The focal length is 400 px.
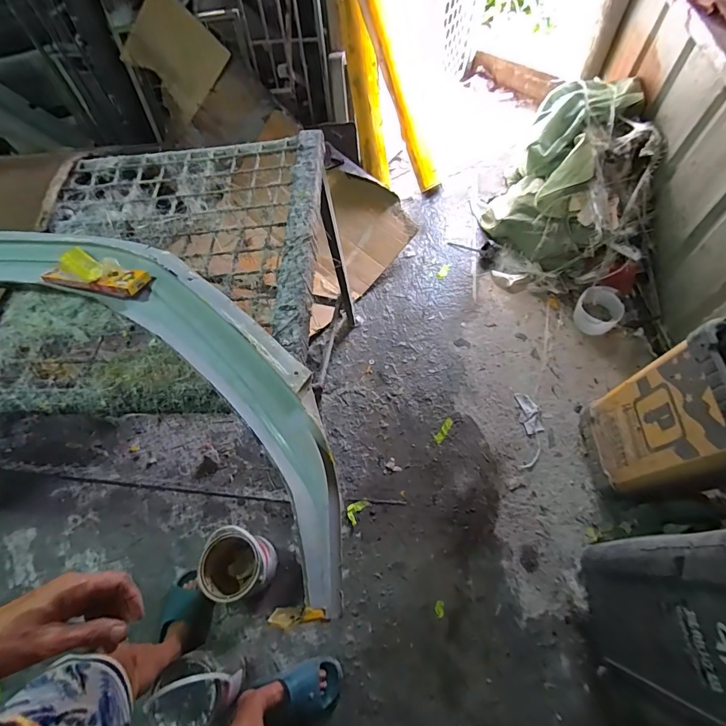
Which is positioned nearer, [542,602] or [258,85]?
[542,602]

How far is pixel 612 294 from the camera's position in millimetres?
1426

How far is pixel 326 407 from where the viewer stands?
55.50 inches

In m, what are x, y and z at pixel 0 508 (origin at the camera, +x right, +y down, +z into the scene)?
(-1.204, 0.483, 1.313)

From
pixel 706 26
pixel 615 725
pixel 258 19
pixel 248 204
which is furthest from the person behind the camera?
pixel 258 19

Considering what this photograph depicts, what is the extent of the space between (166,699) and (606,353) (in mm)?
1666

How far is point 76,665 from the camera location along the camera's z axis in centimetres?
60.9

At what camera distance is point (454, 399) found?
1.414 metres

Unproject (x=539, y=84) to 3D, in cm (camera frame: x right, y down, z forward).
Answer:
(88.3, -139.0, 197.7)

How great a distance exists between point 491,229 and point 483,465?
0.981 metres

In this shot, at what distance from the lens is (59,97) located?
5.424ft

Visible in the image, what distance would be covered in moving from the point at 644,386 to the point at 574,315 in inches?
22.14

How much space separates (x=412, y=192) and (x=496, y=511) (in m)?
1.442

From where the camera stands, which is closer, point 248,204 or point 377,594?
point 248,204

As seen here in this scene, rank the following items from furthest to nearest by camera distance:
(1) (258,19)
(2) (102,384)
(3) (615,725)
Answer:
(1) (258,19)
(3) (615,725)
(2) (102,384)

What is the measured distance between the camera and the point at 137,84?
1.511 m

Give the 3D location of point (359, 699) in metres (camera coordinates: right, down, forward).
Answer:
(-0.010, 0.897, 1.055)

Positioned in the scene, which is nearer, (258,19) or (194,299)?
(194,299)

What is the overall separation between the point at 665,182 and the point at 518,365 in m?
0.820

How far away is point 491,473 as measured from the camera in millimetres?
1286

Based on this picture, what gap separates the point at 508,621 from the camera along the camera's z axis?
1.129m

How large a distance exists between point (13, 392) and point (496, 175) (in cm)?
201.6

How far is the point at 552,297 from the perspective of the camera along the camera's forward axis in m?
1.568
